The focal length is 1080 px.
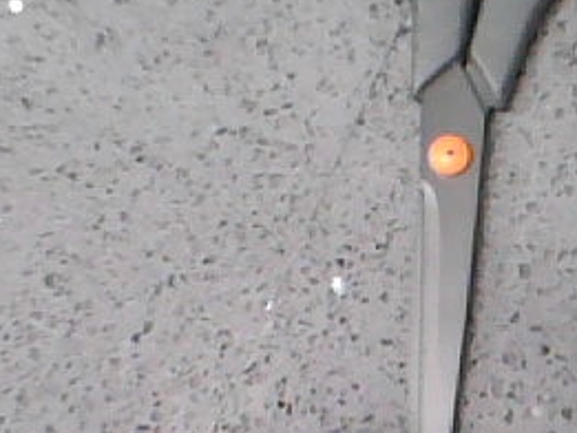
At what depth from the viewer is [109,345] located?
0.873 feet

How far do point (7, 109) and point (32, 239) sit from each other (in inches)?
1.52

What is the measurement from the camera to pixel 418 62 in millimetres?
265

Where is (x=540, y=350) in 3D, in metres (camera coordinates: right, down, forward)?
(0.057, 0.031, 0.247)

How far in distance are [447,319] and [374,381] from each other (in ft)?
0.073

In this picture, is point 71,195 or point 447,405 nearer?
point 447,405

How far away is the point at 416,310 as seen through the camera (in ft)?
0.827

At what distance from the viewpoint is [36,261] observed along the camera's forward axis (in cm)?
27.7

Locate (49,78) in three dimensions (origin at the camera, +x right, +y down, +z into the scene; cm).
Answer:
(-6.5, -3.7, 29.4)

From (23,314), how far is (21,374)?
1.5 cm

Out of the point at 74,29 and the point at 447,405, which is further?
the point at 74,29

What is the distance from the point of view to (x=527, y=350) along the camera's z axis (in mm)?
247

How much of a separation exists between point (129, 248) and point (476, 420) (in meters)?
0.096

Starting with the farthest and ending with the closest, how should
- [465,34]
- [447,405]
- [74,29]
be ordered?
1. [74,29]
2. [465,34]
3. [447,405]

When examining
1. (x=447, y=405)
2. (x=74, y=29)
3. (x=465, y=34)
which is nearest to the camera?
(x=447, y=405)

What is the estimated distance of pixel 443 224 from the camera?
0.255m

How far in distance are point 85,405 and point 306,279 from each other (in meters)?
0.062

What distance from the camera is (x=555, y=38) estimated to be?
270 millimetres

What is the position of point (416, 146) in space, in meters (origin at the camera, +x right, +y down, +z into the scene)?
(0.032, -0.017, 0.268)

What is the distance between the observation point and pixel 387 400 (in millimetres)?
249

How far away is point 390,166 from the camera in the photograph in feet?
0.877
